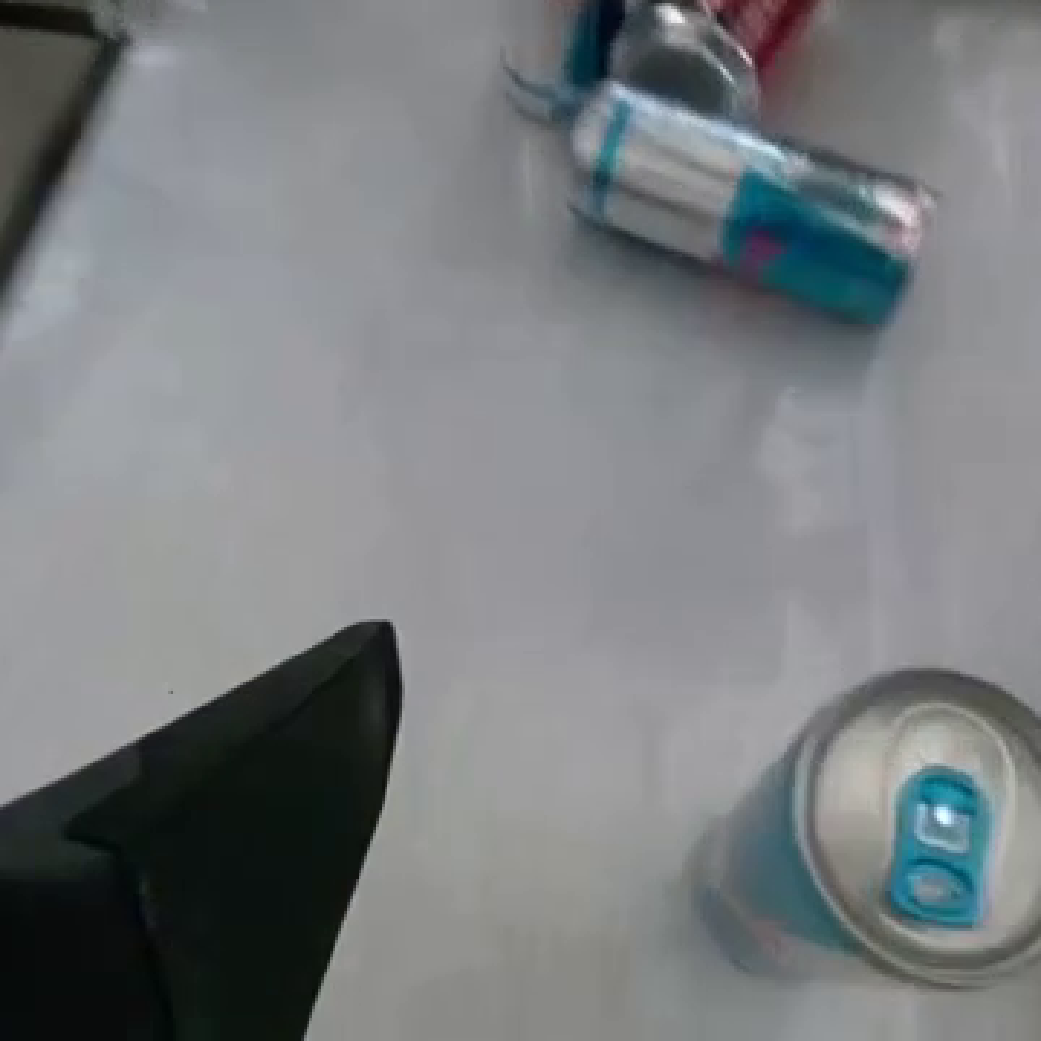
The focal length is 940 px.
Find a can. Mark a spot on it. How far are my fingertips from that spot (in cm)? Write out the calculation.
Where the fingertips would meet: pixel (721, 679), depth ≈ 10.9 cm
Can: pixel (747, 200), depth ≈ 33.1 cm
Ahead = object depth - fingertip depth = 33.1 - 10.9 = 22.2 cm
Right of the fingertips ≈ 3.1 cm
Down from the fingertips ≈ -13.2 cm
Total distance = √(ahead² + right² + down²) = √(22.2² + 3.1² + (-13.2)²) = 26.0 cm
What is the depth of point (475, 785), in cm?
28.5
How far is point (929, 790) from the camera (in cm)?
15.9
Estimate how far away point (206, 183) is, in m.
0.386
